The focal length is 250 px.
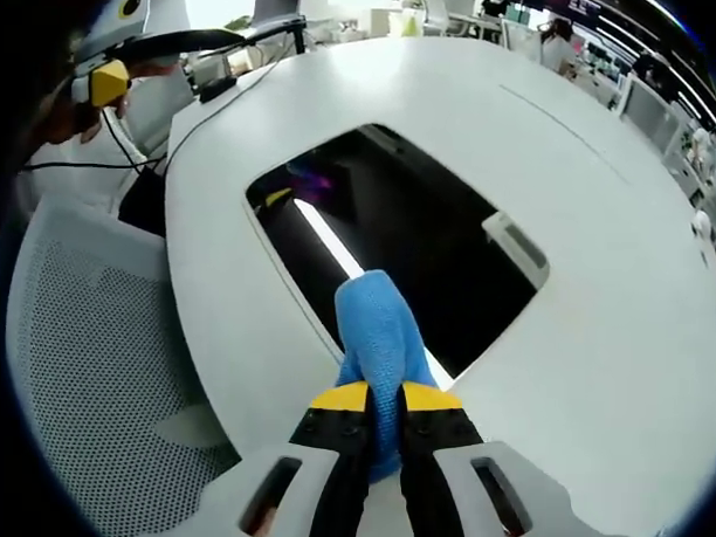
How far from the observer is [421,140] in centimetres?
22.2

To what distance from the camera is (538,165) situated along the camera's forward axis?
0.671ft

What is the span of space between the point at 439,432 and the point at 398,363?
0.04m

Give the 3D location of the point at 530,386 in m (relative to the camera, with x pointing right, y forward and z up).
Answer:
(0.110, 0.117, -0.076)

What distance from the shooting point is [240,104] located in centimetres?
32.5

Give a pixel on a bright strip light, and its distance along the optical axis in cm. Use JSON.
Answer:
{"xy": [325, 239], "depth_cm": 17.2}

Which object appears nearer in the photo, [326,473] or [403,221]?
[326,473]

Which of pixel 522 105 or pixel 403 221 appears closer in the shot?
pixel 403 221

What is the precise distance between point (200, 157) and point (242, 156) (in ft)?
0.28

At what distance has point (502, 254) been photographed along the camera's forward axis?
6.12 inches

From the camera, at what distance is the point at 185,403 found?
134 mm

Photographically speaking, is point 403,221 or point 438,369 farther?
point 403,221

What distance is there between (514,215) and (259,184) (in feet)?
0.74

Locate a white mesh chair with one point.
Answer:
(90, 373)

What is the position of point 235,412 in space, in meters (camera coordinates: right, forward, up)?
(-0.081, 0.127, -0.092)

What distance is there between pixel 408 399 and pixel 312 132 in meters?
0.27

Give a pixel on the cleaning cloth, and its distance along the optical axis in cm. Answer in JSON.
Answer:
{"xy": [383, 332], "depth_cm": 11.4}

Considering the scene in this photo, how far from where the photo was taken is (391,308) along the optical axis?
122 mm

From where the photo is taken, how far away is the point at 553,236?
0.16 metres

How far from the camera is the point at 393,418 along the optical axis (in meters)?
0.09
